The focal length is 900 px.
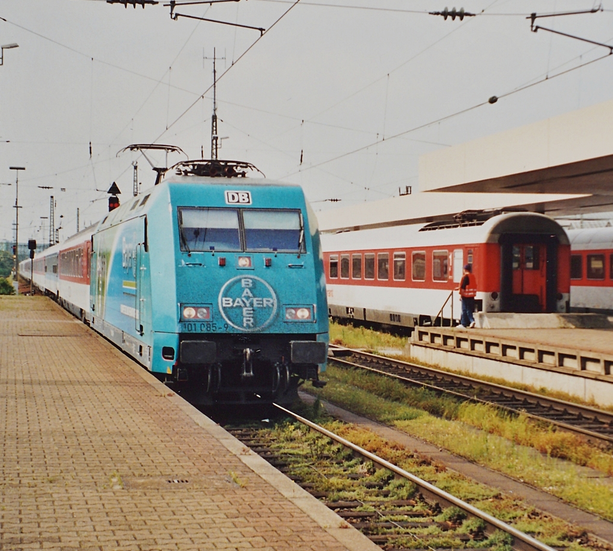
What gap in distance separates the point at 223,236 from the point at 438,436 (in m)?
3.88

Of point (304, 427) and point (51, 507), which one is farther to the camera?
point (304, 427)

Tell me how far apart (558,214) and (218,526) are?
31285 millimetres

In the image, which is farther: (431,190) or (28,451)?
(431,190)

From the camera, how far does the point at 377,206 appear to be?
41.0 m

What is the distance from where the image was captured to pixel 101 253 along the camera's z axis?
1953 centimetres

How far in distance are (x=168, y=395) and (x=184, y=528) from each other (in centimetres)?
633

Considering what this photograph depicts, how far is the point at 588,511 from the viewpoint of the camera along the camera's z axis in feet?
26.5

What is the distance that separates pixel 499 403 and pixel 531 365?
2.42 meters

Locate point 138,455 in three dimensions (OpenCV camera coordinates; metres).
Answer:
(-1.57, 1.68, 8.35)

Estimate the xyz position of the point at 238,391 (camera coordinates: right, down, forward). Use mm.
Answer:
(-952, 1620, 12527)

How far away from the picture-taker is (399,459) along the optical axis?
977cm

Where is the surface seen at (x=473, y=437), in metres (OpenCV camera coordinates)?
(2.09, 2.02, 11.19)

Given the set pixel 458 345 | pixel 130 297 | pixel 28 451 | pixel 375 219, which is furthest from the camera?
pixel 375 219

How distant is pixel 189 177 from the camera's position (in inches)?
509

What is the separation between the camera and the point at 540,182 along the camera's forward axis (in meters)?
20.3

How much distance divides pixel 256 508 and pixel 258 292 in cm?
558

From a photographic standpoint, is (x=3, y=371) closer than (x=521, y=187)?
Yes

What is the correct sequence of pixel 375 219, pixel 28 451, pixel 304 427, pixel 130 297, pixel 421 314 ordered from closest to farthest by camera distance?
pixel 28 451 < pixel 304 427 < pixel 130 297 < pixel 421 314 < pixel 375 219

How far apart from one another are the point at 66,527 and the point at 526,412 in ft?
27.7

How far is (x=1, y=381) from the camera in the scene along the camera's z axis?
13.7 metres

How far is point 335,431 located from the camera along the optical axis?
447 inches

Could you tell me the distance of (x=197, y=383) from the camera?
12.3 metres
